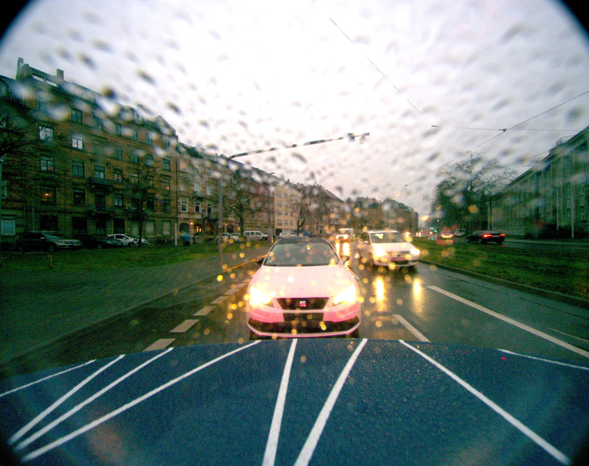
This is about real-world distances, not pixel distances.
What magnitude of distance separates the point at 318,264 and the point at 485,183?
56495 mm

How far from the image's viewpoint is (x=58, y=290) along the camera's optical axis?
5941 millimetres

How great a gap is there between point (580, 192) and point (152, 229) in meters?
58.6

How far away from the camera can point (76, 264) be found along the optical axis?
10457mm

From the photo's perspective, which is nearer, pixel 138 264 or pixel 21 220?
pixel 138 264

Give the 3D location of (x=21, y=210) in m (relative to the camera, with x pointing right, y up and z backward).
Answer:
(-29.70, 2.68, -22.41)

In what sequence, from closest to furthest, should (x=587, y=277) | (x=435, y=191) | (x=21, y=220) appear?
(x=587, y=277) < (x=21, y=220) < (x=435, y=191)

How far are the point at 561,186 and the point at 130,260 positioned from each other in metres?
49.8

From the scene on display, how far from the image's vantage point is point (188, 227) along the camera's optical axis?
3837cm

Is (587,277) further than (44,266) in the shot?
No

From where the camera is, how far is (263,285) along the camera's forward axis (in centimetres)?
329

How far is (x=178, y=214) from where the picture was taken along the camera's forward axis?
119 ft

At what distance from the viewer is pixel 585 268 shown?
794 centimetres

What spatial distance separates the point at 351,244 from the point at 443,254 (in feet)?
45.7

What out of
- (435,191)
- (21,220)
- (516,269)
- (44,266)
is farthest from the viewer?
(435,191)

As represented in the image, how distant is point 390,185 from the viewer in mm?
19295

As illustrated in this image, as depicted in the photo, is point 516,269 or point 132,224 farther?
point 132,224

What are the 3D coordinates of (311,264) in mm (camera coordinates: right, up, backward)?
(356, -668, -4754)

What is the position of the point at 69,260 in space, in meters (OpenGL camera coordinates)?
(-13.33, -1.50, -12.18)

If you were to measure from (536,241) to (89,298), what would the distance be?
1382 inches

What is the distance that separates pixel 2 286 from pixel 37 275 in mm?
1719

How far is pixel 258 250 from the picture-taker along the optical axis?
18.7m

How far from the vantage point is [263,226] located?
54438 millimetres
